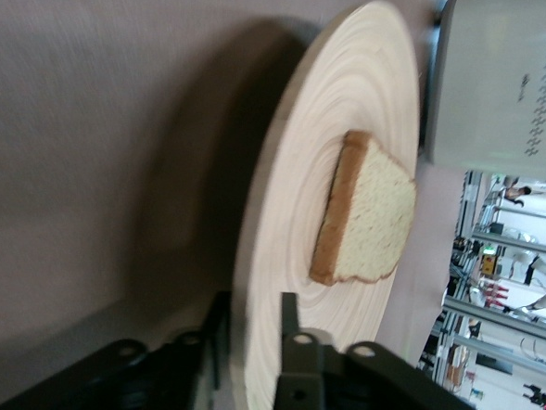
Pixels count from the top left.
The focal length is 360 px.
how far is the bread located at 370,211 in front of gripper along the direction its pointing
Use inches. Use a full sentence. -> The axial distance from the jaws to the bread located at 370,211 is 4.7 inches.
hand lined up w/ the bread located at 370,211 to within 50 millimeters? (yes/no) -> No.
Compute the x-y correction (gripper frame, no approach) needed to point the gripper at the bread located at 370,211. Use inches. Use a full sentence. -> The in-plane displacement from the gripper axis to the bread located at 370,211 amounts to 3.2 inches to the right and 1.4 inches up.
